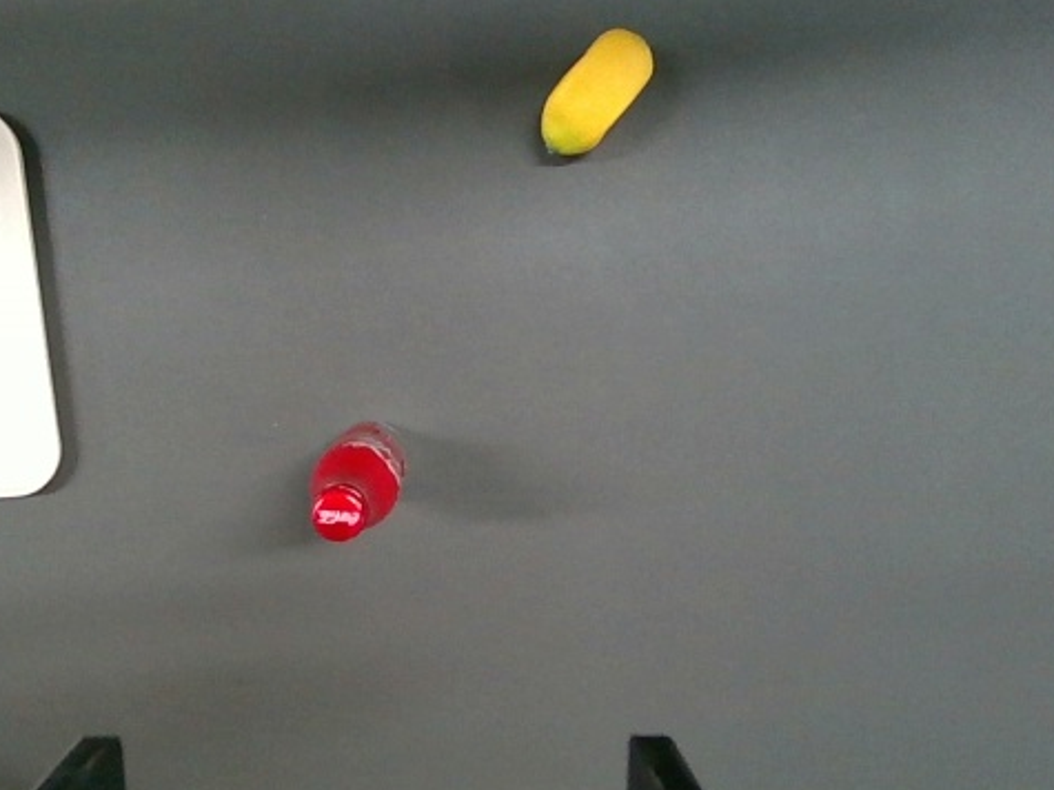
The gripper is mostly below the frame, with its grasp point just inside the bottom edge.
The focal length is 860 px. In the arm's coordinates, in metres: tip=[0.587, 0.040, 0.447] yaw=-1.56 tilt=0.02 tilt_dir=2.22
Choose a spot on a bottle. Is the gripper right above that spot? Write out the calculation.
Bottle: at (358, 473)
Going straight down, the gripper lands at: (418, 444)
Gap right in the picture ≈ -0.029 m
Gap up in the picture ≈ 0.002 m
Picture right, in the arm's axes = (cos(yaw), sin(yaw)) = (cos(-1.56), sin(-1.56)) = (0.011, -1.000)
Picture up, in the arm's axes = (-sin(yaw), cos(yaw)) = (1.000, 0.011)
Move = gap right × picture right + gap up × picture up = -0.029 × (0.011, -1.000) + 0.002 × (1.000, 0.011) = (0.002, 0.029) m
New position = tip + move = (0.587, 0.040) + (0.002, 0.029) = (0.589, 0.069) m
Length of the move = √(0.002² + 0.029²) = 0.029 m
Lined up (within 0.02 m)? 0.029 ≥ 0.02, so no
